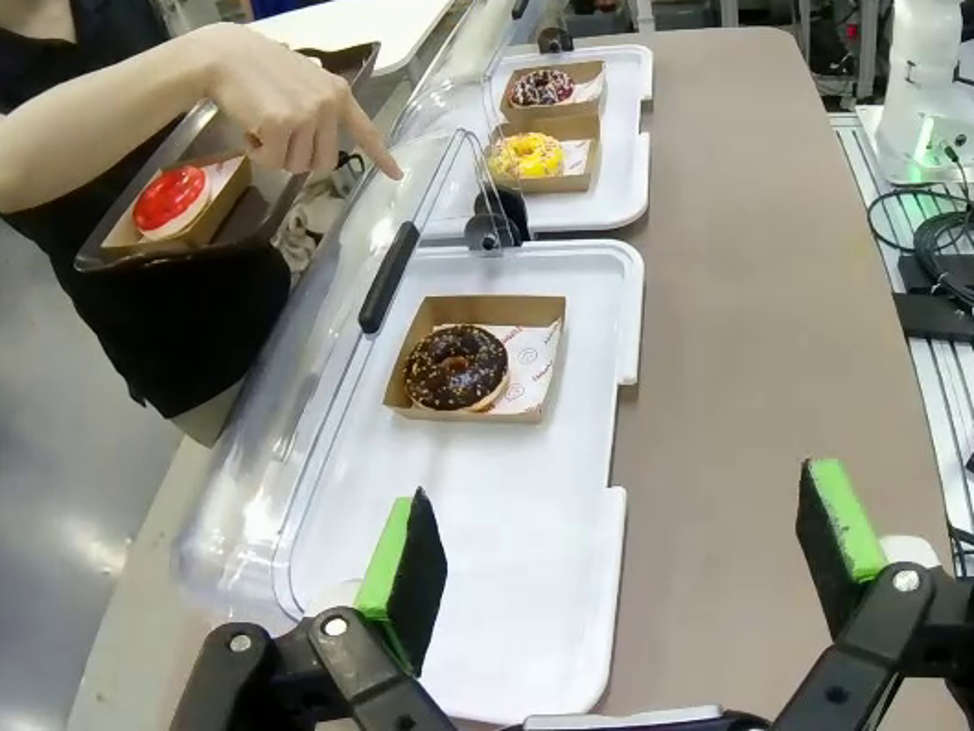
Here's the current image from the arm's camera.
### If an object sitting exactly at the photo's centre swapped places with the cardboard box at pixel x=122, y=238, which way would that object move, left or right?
Left

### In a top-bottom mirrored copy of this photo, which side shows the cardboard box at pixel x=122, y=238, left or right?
Left

